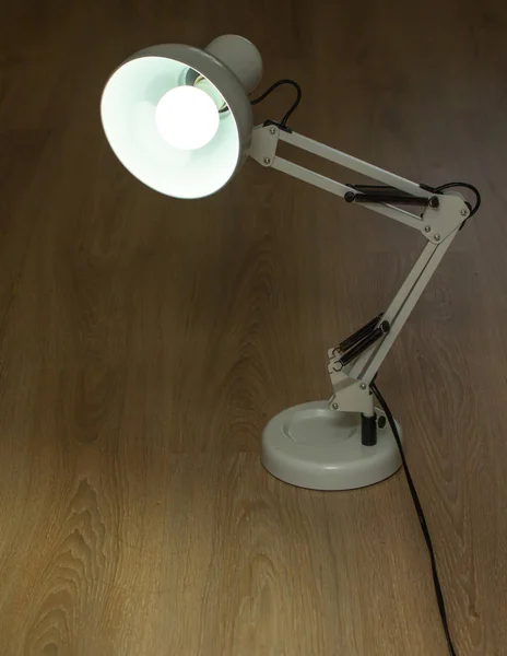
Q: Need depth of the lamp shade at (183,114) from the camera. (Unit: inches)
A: From where the picture was taken, the lamp shade at (183,114) is about 61.2 inches away.
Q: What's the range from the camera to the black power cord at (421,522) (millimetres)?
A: The camera is separated from the black power cord at (421,522) by 1743 millimetres.
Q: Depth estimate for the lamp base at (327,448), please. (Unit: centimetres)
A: Measured from the camera, the lamp base at (327,448) is 182.4 centimetres away.
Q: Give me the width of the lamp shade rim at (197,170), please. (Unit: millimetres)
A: The real-world width of the lamp shade rim at (197,170) is close to 157 millimetres.
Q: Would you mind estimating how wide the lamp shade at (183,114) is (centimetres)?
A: To fit around the lamp shade at (183,114), the fingers should spread 15.5 centimetres.
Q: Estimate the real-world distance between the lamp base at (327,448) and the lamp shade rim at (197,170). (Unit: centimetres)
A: The straight-line distance between the lamp base at (327,448) and the lamp shade rim at (197,170) is 39.0 centimetres.
